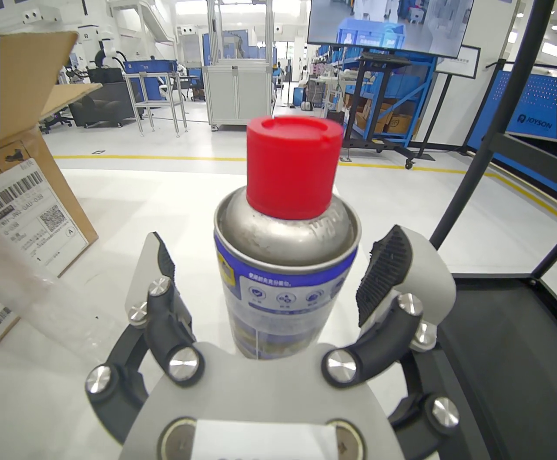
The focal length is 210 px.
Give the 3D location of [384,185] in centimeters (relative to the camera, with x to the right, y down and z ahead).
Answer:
(99.0, -31.9, 180.1)

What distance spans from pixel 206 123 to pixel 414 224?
3.51m

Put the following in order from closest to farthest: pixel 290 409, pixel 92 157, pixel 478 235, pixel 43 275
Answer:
1. pixel 290 409
2. pixel 43 275
3. pixel 478 235
4. pixel 92 157

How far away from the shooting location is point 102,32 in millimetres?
3059

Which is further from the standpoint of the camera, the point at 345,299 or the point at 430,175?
the point at 430,175

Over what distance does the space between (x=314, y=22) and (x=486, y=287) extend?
2350 millimetres

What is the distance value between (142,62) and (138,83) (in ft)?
1.87

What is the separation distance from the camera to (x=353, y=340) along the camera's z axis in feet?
0.64

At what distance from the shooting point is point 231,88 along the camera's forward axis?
2.83m

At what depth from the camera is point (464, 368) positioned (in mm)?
325

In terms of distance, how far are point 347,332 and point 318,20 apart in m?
2.49

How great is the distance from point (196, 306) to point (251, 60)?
339.9 cm

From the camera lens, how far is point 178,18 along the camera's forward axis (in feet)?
12.96

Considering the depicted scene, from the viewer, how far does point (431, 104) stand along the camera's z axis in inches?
93.38

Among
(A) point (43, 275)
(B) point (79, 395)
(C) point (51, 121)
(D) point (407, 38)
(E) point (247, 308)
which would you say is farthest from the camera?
(C) point (51, 121)

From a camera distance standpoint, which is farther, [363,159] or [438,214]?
[363,159]

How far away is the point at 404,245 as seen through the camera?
3.31 inches

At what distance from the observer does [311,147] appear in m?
0.07

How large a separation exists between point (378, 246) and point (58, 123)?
5.45 metres

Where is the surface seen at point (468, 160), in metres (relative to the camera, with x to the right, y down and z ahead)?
(2.459, -0.766, 2.410)

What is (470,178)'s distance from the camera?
34.0 centimetres

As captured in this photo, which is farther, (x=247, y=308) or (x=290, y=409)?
(x=247, y=308)

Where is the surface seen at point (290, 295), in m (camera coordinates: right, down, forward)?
(0.008, 0.032, 0.088)
